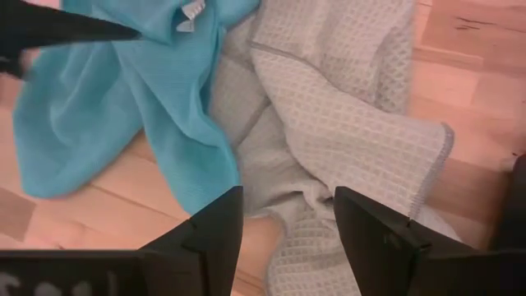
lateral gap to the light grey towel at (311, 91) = right: 0.03 m
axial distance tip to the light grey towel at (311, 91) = 0.12 m
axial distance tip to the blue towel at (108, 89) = 0.18 m
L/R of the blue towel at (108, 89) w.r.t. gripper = left
